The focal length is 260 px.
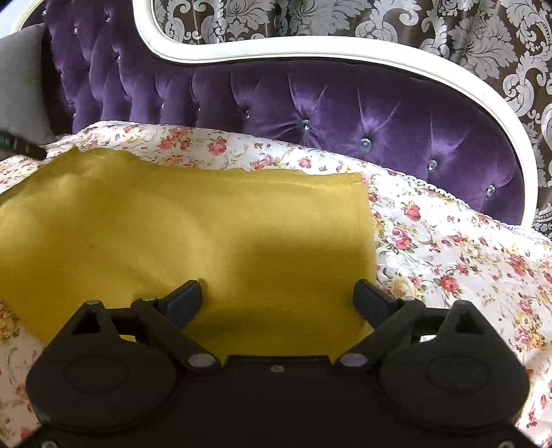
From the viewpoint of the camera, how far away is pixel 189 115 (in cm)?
40.2

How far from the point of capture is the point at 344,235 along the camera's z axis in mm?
179

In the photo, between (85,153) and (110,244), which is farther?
(85,153)

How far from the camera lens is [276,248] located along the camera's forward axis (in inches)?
6.73

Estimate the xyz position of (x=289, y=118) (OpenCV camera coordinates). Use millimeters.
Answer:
(14, -152, 331)

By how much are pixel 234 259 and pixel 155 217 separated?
7.9 centimetres

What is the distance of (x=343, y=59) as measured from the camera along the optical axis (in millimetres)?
288

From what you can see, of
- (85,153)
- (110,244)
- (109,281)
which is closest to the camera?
(109,281)

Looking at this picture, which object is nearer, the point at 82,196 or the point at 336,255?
the point at 336,255

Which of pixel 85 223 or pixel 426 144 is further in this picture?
pixel 426 144

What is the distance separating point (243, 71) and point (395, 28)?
0.774 feet

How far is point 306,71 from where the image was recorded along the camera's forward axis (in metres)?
0.303

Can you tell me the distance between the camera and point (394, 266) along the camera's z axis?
7.14 inches

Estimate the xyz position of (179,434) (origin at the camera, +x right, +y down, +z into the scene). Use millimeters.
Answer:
(-18, 38, 33)

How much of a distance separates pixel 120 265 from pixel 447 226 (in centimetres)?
31.0

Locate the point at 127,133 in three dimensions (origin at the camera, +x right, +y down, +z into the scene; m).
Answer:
(-0.251, -0.157, 0.351)

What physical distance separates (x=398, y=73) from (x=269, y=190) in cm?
23.7

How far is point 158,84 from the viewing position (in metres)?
0.400

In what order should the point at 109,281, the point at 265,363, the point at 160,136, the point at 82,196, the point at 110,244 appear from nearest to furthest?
1. the point at 265,363
2. the point at 109,281
3. the point at 110,244
4. the point at 82,196
5. the point at 160,136

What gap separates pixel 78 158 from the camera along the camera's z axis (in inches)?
10.00

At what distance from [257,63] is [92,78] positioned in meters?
0.417

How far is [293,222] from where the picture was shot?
0.190 m

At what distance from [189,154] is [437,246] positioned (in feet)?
1.012
